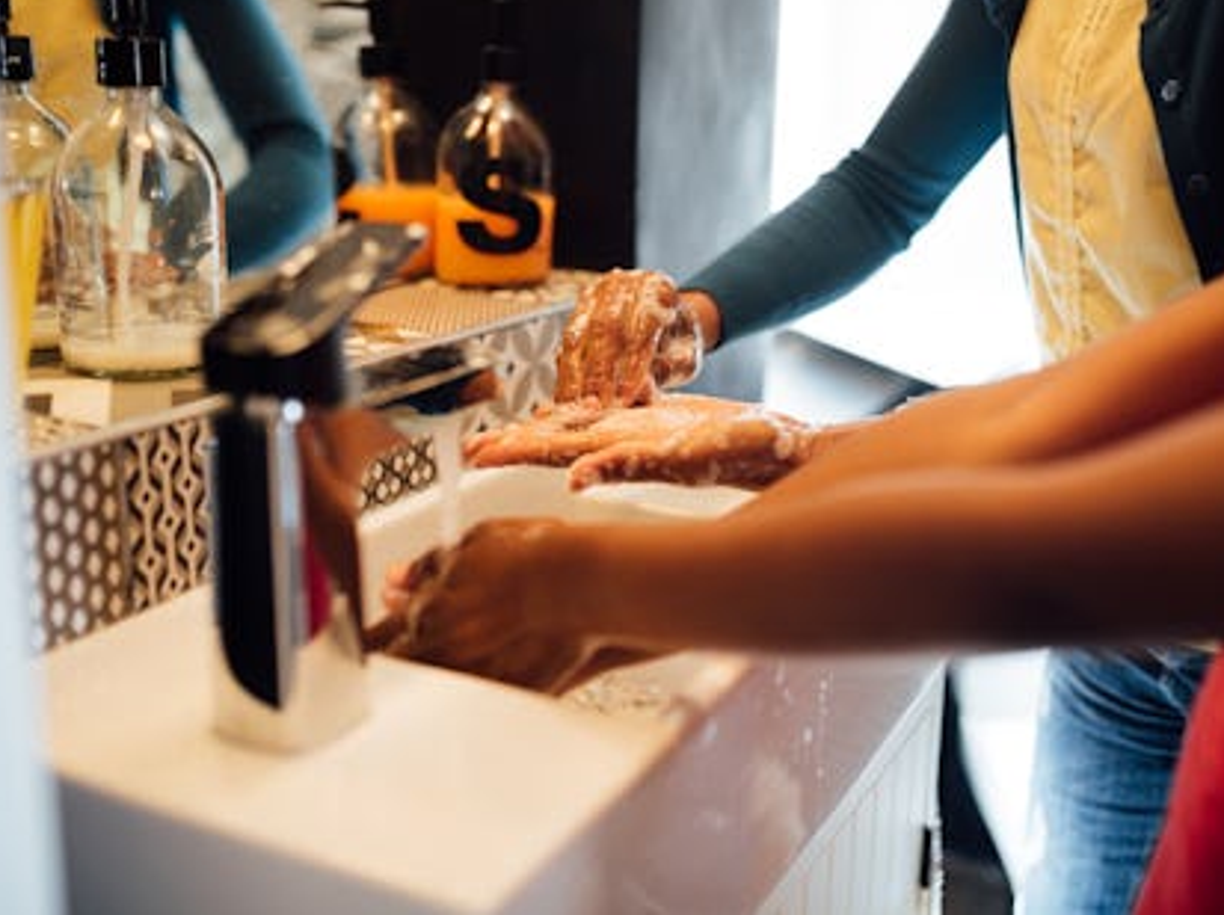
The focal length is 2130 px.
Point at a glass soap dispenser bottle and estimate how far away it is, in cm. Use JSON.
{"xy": [134, 208], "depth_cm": 106.6}
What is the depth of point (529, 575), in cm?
84.8
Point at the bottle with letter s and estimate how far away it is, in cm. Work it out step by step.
Position in the image: (493, 185)
Endpoints: (493, 282), (499, 1)
Span in the image = sqrt((499 - 493)^2 + (282 - 1)^2) = 281 px
Physical span: about 17.5 cm
Distance from the camera = focal length * physical span / span in the image = 2130 * 17.5 / 281 = 132.7 cm
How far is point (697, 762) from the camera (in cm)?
88.4
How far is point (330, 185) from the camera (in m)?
1.30
